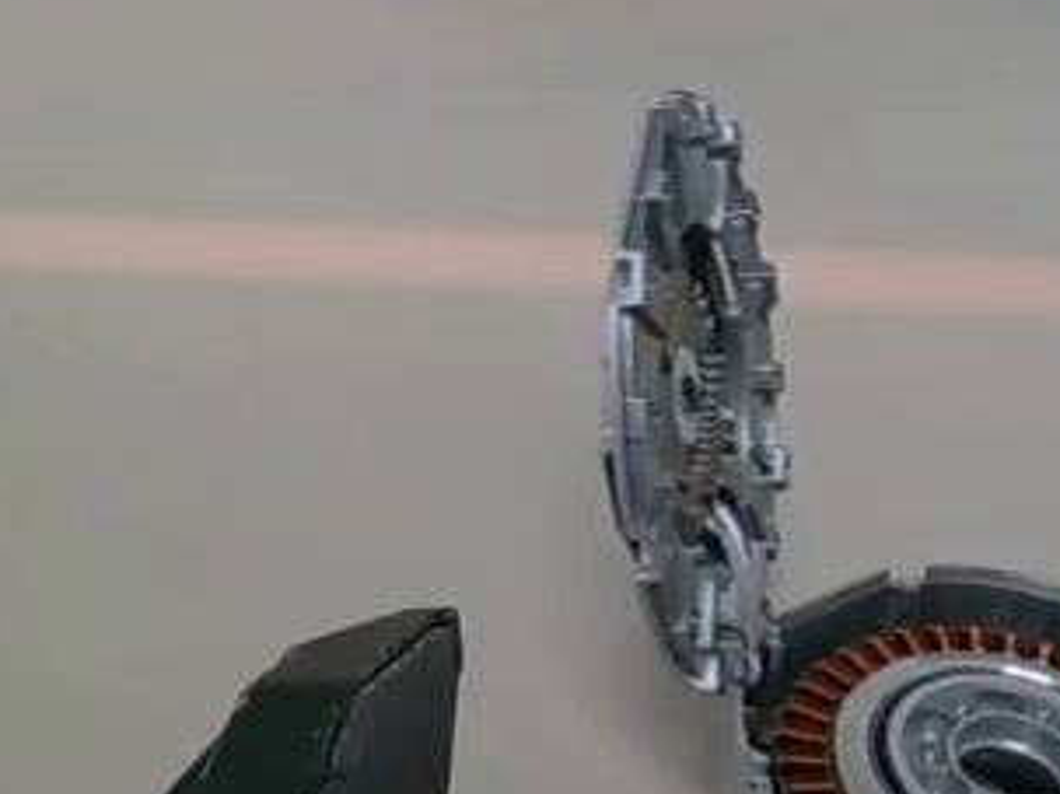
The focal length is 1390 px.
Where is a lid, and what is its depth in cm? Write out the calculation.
Pixel: (690, 403)
Edge pixels: (696, 96), (696, 687)
Span in the image = 687 - 96 = 591 px
Real span: about 6.8 cm
Depth = focal length * real span / span in the image = 1390 * 6.8 / 591 = 16.0 cm
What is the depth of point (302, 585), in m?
0.220
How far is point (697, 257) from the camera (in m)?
0.172
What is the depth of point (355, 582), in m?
0.222
